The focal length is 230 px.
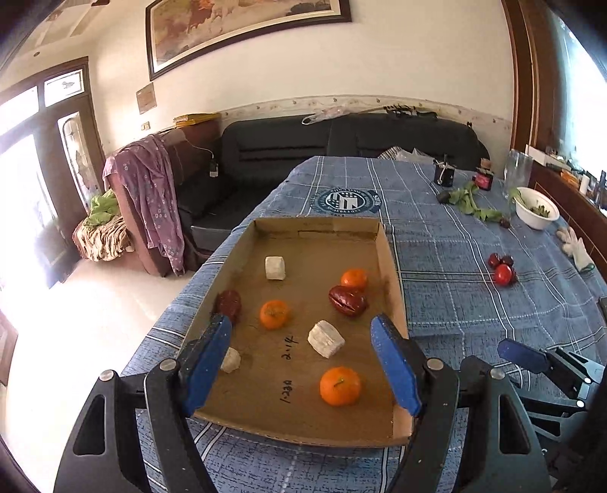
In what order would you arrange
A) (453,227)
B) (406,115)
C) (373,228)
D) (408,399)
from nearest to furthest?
(408,399)
(373,228)
(453,227)
(406,115)

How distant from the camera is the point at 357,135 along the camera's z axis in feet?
4.089

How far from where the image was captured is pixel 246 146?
1.470 metres

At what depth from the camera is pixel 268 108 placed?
4.907 feet

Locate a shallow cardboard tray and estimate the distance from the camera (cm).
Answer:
(391, 266), 26.9 cm

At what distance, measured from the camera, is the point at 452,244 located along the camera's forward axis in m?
0.336

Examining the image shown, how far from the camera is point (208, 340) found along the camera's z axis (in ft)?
0.287

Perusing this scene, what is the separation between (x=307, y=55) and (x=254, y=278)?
1.660 metres

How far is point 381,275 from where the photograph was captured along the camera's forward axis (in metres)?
0.296

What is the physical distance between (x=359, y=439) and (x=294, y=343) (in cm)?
12.0

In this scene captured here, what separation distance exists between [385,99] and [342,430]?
1.696 m

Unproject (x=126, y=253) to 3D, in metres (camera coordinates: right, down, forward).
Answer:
(-1.359, -0.007, 1.434)

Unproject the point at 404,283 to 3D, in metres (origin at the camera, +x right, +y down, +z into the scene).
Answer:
(0.135, 0.038, 0.286)

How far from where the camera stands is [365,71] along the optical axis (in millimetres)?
1158

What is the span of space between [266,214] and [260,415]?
1.160 feet

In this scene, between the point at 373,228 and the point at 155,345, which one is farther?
the point at 373,228

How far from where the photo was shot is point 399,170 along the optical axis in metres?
0.629

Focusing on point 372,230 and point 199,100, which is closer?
point 372,230
